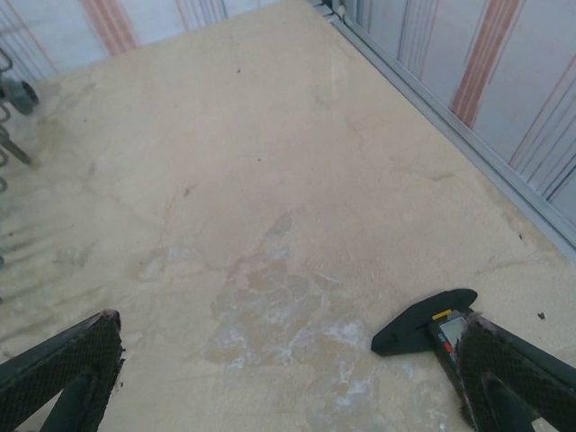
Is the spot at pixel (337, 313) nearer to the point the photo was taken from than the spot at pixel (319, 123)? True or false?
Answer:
True.
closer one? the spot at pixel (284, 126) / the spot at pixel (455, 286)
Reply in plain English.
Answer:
The spot at pixel (455, 286) is the nearer one.
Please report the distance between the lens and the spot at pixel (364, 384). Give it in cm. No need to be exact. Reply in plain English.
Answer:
20 cm or so.
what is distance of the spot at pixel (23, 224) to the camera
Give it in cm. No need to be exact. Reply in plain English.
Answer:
Close to 29 cm.
